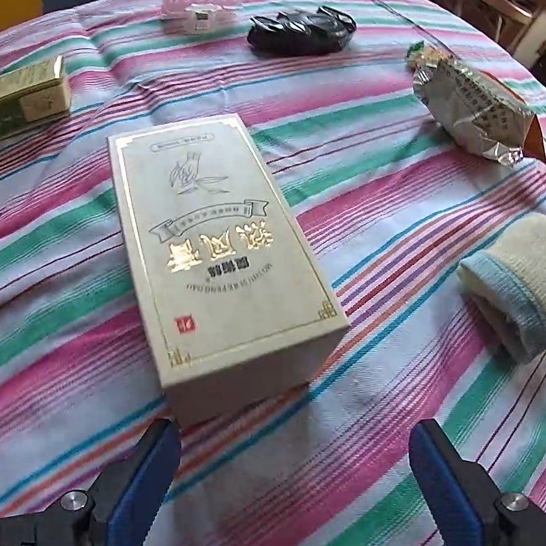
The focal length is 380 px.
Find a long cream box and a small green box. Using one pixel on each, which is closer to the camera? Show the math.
Long cream box: at (216, 257), depth ≈ 9.9 cm
Small green box: at (12, 100), depth ≈ 13.7 cm
Comparison: 9.9 < 13.7
Answer: long cream box
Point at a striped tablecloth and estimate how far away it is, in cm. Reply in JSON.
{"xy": [364, 507], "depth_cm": 12.7}
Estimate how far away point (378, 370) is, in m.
0.150
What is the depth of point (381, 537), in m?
0.122
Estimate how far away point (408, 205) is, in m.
0.197
